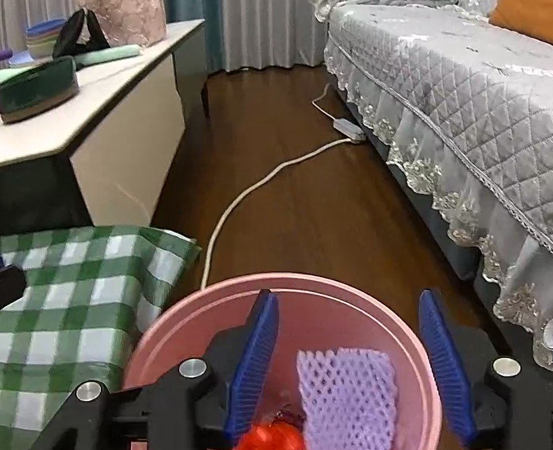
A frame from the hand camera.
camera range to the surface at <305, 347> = 381 mm
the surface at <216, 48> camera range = 1994 mm
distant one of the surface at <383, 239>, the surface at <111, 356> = The surface at <383, 239>
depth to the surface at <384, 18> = 965 mm
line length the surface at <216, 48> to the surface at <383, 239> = 1721 mm
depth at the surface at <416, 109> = 665 mm
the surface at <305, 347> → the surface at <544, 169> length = 338 mm
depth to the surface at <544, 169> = 333 mm
